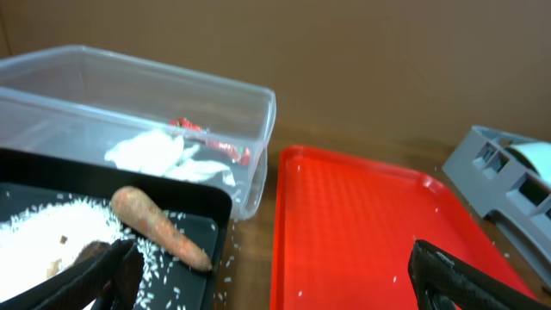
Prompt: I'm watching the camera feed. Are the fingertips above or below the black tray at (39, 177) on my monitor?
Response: In the picture, the fingertips are below the black tray at (39, 177).

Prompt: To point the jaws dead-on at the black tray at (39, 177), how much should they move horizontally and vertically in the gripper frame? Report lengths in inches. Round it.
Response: To center the black tray at (39, 177) on the tool axis, the gripper moves 10 inches to the left and 3 inches down.

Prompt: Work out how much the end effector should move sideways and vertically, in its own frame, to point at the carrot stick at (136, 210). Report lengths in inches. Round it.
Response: The in-plane displacement from the gripper axis to the carrot stick at (136, 210) amounts to 5 inches to the left and 4 inches down.

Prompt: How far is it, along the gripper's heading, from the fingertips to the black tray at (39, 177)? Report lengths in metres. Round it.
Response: I'd say 0.19 metres.

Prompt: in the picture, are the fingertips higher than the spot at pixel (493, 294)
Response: Yes.

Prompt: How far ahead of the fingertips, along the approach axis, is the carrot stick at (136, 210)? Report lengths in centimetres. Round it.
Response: Close to 15 centimetres.

